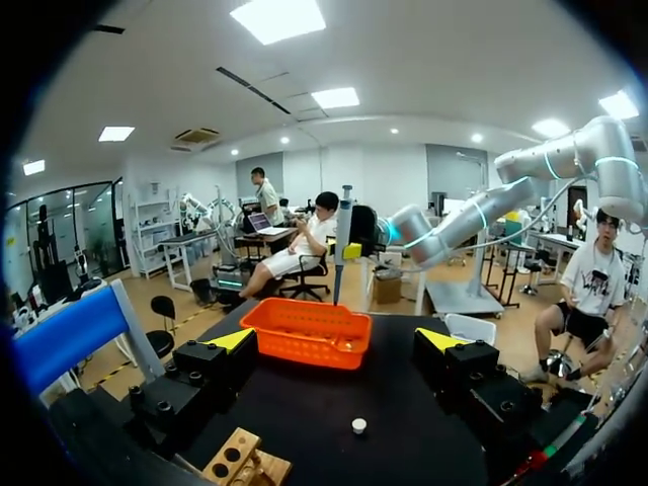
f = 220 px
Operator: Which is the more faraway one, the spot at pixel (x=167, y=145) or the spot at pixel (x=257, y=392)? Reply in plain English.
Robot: The spot at pixel (x=167, y=145), it's more distant.
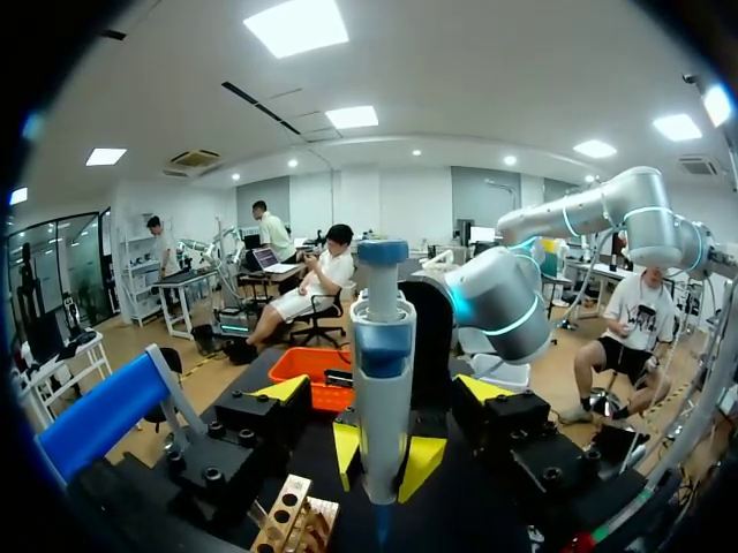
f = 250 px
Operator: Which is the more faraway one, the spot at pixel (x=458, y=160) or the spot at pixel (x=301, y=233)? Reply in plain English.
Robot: The spot at pixel (x=301, y=233), it's more distant.
